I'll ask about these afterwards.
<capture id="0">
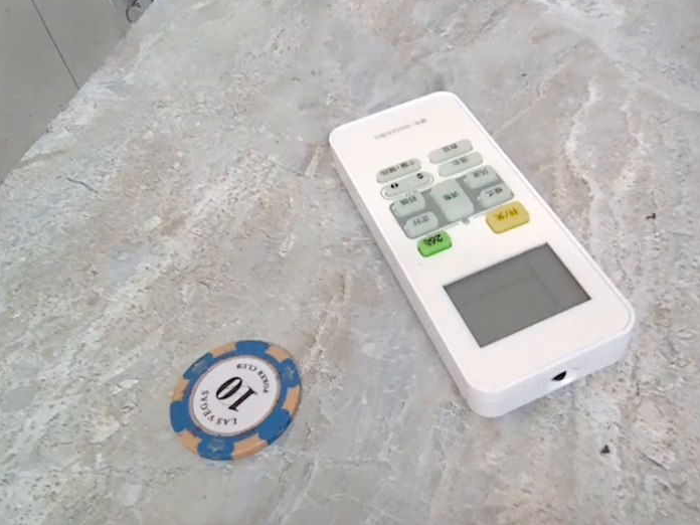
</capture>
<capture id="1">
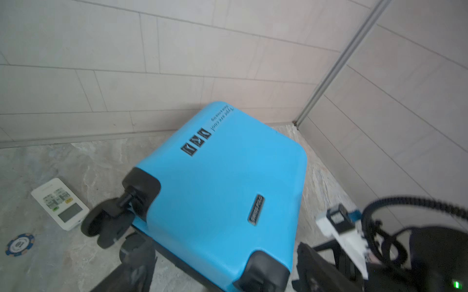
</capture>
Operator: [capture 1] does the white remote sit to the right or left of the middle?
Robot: Left
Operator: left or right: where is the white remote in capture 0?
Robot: Right
